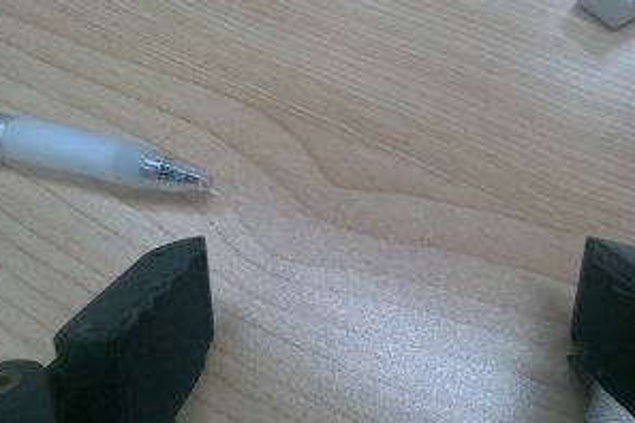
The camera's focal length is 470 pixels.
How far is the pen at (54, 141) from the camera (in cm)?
12.8
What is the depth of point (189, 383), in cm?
7.9
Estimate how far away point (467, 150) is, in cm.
12.6
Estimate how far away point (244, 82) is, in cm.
13.9
